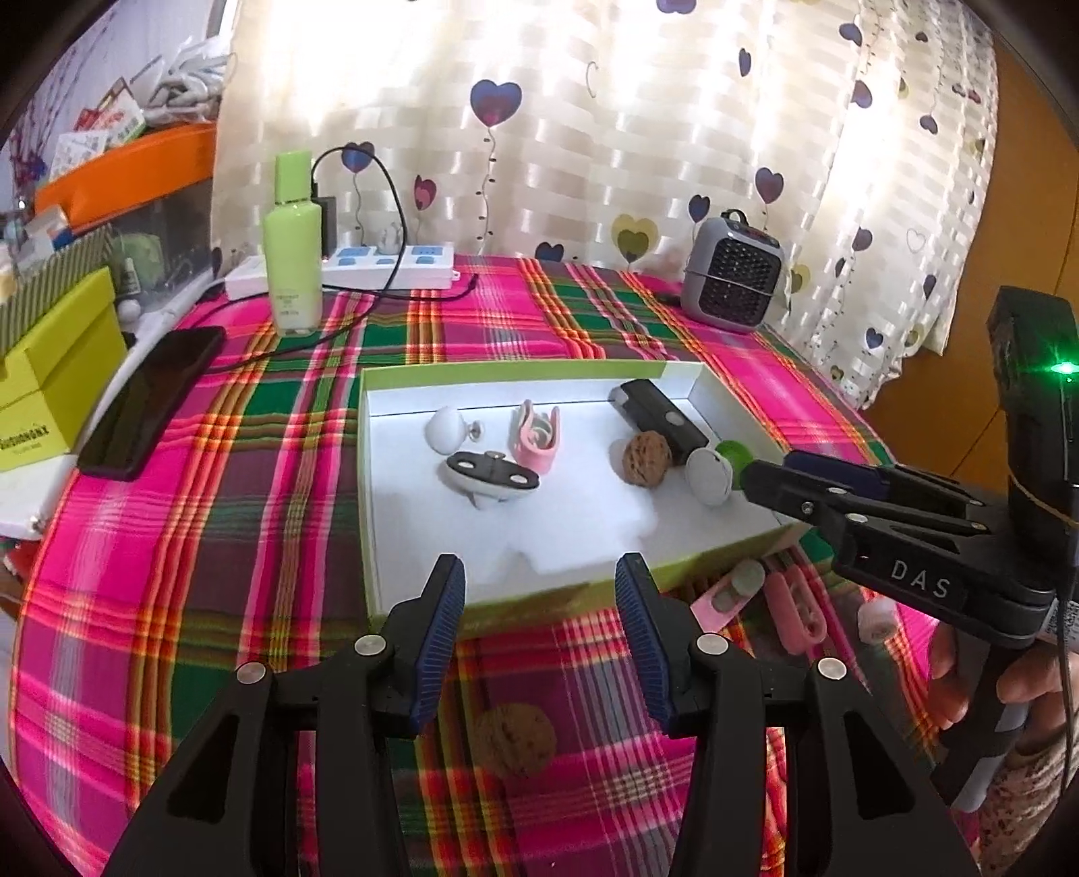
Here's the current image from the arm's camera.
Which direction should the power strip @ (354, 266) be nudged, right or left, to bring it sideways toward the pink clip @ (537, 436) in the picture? Right.
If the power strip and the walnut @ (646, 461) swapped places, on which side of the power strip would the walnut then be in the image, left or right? Left.
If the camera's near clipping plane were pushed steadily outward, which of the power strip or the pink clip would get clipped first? The pink clip.
